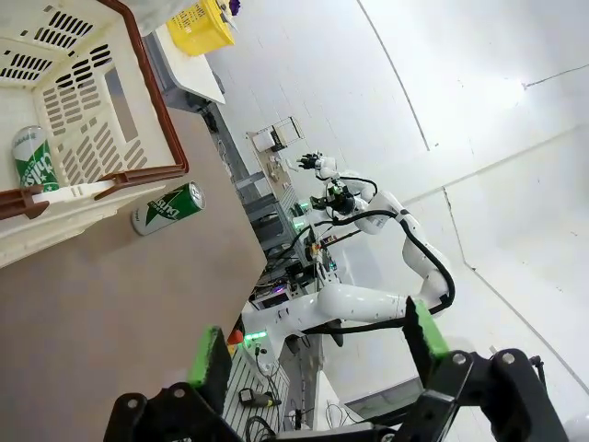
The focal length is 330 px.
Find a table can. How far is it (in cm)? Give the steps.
Location: (167, 206)
Opposite edges: (161, 197), (174, 222)
Size in pixels = √((174 - 161)² + (222 - 197)²) = 28 px
Actual size ≈ 4.9 cm
Distance = focal length · actual size / size in pixels = 330 · 4.9 / 28 = 57.8 cm
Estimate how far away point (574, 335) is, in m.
2.129
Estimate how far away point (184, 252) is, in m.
0.688
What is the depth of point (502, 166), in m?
4.053
